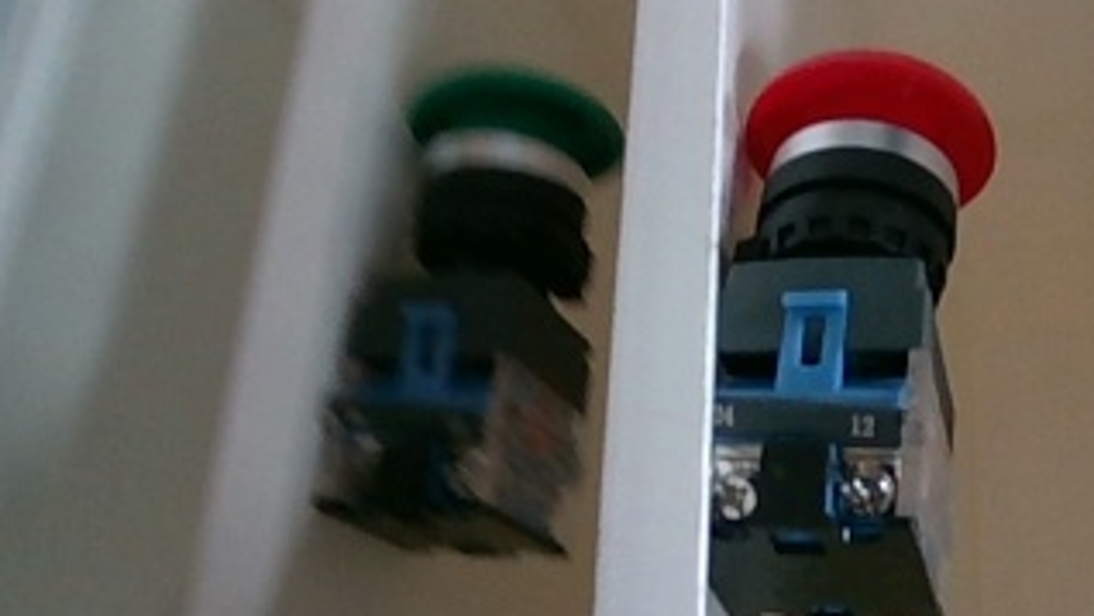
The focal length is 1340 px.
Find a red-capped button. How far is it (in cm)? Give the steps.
Location: (882, 87)
Endpoints: (758, 103), (993, 135)
Span in pixels = √((993 - 758)² + (135 - 103)²) = 237 px
Real span ≈ 3.3 cm
Depth = focal length × real span / span in pixels = 1340 × 3.3 / 237 = 18.7 cm
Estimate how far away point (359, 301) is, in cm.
20.6
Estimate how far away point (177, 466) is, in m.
0.26
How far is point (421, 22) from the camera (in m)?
0.23
